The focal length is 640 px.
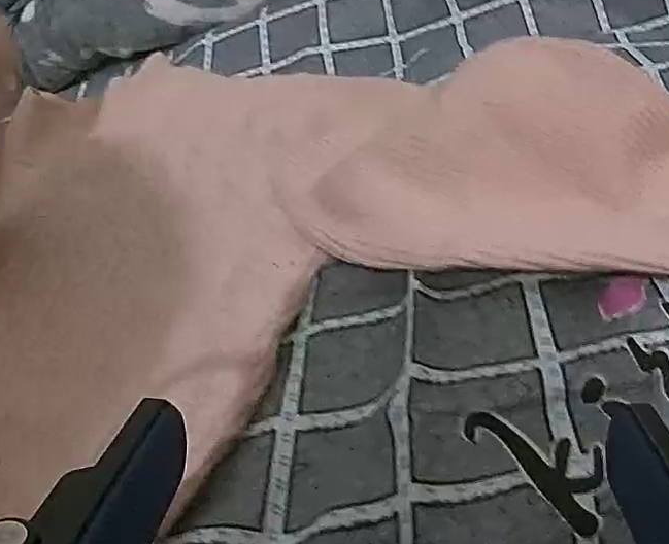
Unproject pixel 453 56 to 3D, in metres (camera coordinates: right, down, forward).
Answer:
(0.063, -0.118, 0.329)

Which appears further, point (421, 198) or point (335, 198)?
point (335, 198)

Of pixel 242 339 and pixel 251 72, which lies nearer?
pixel 242 339

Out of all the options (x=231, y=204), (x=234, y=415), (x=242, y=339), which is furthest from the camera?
(x=231, y=204)

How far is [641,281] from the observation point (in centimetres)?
18.2

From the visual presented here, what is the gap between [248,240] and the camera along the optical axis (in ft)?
0.848

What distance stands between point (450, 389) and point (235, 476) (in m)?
0.065

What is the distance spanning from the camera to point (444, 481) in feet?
0.479

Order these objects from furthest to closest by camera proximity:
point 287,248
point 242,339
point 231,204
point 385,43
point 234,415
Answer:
point 385,43 > point 231,204 > point 287,248 > point 242,339 > point 234,415

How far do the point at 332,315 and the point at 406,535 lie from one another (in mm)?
91

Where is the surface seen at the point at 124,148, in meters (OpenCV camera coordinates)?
(-0.124, -0.070, 0.354)

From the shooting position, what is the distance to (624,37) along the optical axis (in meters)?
0.301

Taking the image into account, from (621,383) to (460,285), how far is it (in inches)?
2.54

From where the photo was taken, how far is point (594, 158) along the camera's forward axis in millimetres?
208

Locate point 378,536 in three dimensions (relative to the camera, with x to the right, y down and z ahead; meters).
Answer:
(0.009, 0.063, 0.142)

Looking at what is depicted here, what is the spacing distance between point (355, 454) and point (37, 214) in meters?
0.247

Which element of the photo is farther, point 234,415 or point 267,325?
point 267,325

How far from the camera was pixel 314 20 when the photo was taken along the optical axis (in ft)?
1.265

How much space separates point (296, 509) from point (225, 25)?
35.9 cm

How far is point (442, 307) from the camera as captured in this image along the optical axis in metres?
0.196

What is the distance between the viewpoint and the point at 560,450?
144mm

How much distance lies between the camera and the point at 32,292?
0.894ft

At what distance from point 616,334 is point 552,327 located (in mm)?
19
